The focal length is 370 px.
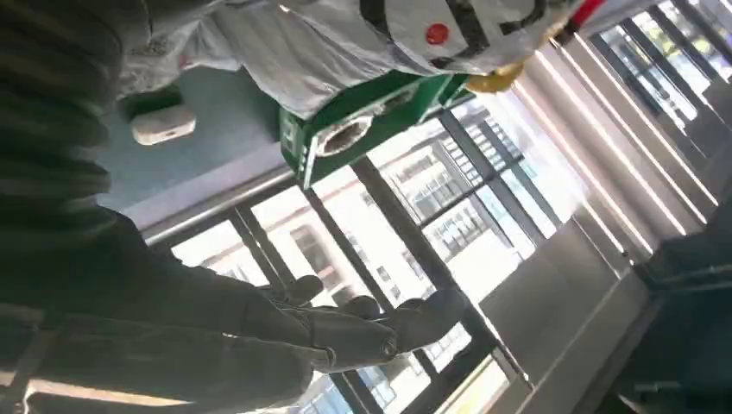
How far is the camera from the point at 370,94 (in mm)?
718

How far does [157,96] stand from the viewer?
53.0 centimetres

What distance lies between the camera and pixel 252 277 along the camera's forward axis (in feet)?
9.617
